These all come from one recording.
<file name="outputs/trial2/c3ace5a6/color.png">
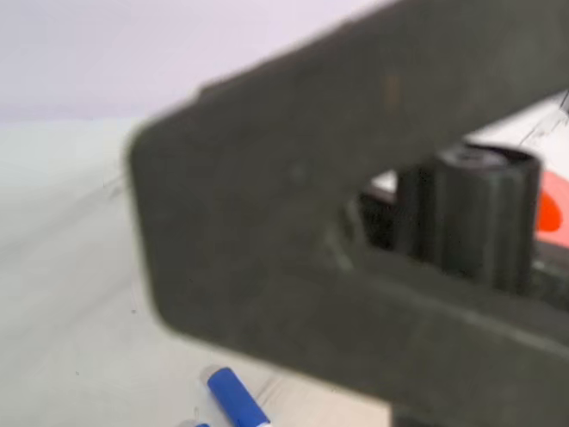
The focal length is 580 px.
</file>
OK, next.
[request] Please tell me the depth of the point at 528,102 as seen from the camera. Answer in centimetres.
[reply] It's roughly 3.7 cm from the lens.
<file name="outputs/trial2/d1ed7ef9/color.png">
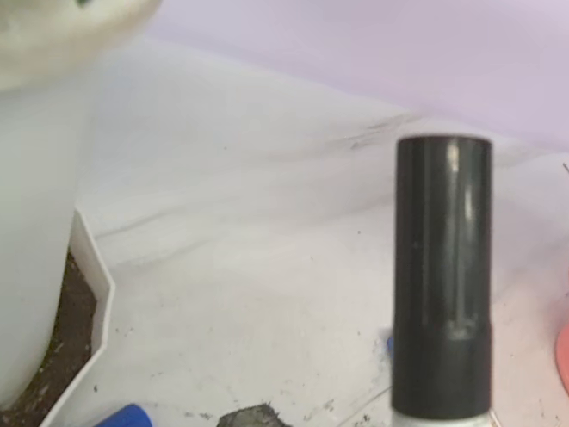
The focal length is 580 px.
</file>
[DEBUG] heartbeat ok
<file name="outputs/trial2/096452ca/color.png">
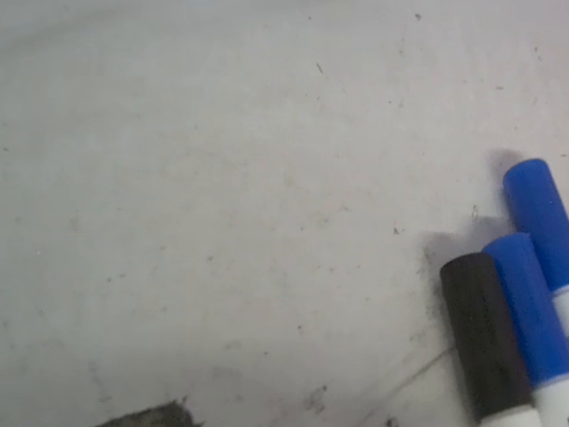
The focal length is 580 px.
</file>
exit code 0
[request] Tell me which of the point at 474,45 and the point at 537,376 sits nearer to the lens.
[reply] The point at 537,376, I think.
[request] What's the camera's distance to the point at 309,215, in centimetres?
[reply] The camera is 14.0 cm from the point at 309,215.
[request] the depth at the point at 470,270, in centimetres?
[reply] 12.7 cm, roughly.
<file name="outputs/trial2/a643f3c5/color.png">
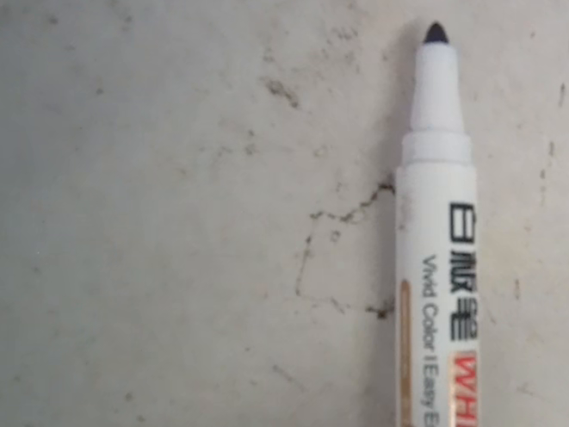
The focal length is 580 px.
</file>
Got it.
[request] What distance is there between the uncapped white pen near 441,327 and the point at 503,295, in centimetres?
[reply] About 1.8 cm.
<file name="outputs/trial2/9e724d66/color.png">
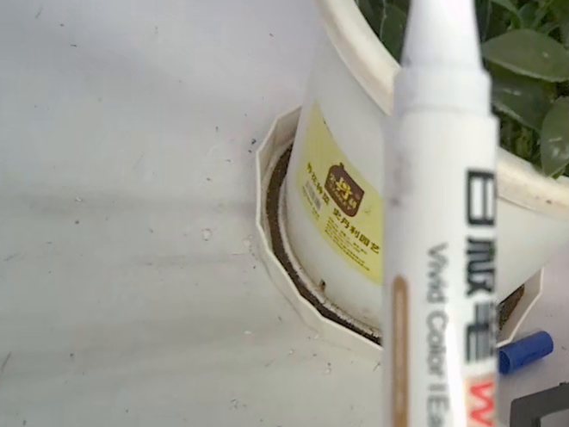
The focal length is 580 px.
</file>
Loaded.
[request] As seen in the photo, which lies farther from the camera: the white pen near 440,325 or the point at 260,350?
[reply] It's the point at 260,350.
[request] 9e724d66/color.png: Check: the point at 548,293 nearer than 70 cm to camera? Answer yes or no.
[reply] Yes
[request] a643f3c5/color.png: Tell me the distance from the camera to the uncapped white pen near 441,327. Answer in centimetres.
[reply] It's 8.5 cm away.
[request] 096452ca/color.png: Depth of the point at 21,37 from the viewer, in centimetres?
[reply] I'd estimate 14.9 cm.
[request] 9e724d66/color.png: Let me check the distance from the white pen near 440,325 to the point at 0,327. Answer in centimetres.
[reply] 23.2 cm or so.
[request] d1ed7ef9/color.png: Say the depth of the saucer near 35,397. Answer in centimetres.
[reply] It's roughly 21.3 cm from the lens.
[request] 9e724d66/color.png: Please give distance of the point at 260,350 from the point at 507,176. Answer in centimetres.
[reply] Just about 14.8 cm.
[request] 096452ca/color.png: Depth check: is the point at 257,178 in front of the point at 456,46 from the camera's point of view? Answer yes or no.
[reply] Yes
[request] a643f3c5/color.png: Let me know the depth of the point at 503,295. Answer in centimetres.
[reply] That's 9.6 cm.
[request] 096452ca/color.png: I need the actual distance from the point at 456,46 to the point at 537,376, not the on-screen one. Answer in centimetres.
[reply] They're about 10.0 cm apart.
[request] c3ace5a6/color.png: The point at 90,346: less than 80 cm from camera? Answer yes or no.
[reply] Yes
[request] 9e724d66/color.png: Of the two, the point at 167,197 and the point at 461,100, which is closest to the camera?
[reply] The point at 461,100 is closest.
